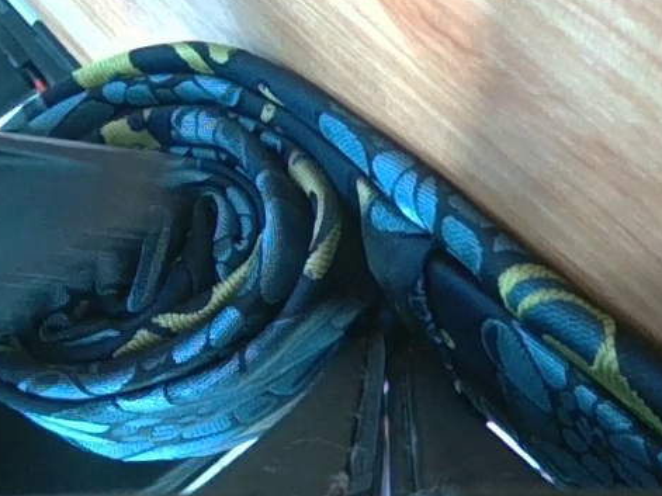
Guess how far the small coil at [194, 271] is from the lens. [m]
It's roughly 0.144 m from the lens.
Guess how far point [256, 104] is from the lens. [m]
It's roughly 0.141 m from the lens.
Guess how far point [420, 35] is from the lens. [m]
It's roughly 0.088 m from the lens.
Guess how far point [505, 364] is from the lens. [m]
It's roughly 0.112 m from the lens.
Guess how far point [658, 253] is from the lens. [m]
It's roughly 0.076 m from the lens.
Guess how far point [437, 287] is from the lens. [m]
It's roughly 0.117 m from the lens.
